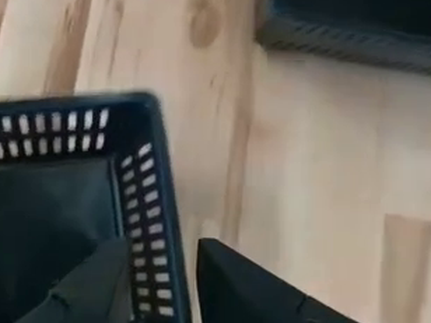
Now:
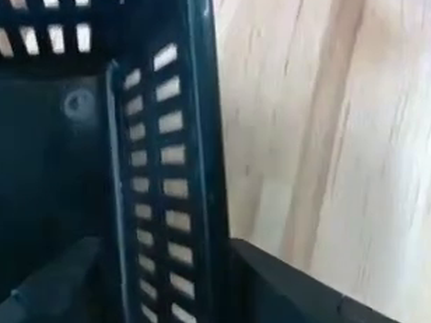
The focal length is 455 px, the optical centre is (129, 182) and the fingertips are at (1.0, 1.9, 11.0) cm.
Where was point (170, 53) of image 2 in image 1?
[147, 148]
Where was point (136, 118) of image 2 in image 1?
[130, 182]
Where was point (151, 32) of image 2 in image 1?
[136, 138]
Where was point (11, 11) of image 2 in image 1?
[51, 132]
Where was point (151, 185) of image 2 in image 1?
[140, 217]
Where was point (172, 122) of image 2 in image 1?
[151, 180]
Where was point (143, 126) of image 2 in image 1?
[134, 185]
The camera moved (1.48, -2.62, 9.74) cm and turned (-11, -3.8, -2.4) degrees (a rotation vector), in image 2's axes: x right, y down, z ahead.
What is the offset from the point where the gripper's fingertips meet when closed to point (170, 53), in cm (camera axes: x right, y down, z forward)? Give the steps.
Match in image 1: (147, 148)
Lens distortion: small, but the point shifts too little to triangulate reliably
Estimated depth ≈ 10.1 cm
Right of the camera = (x − centre x) × depth ÷ focal length = (170 − 129) × 10.1 ÷ 455 = 0.9 cm
Down from the camera = (y − centre y) × depth ÷ focal length = (53 − 182) × 10.1 ÷ 455 = -2.9 cm
From the fingertips = (right, down, depth) − fingertips = (0.9, -2.9, 10.1) − (1.0, 1.9, 11.0) = (-0.1, -4.8, -0.9) cm
Would the fingertips close on that exact spot? no
